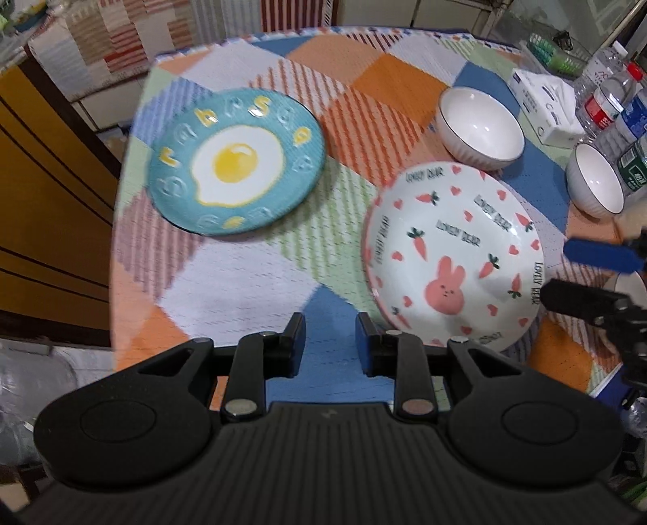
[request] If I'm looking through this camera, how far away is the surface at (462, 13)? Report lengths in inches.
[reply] Approximately 37.4 in.
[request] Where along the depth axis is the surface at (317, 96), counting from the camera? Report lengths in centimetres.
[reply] 36.4 cm from the camera.
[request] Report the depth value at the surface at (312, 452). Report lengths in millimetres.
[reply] Somewhere near 48 mm.
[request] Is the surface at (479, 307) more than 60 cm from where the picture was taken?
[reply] no
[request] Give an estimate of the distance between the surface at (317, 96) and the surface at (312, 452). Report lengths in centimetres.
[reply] About 39.8 cm.
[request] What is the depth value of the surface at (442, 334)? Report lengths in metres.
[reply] Its depth is about 0.251 m.
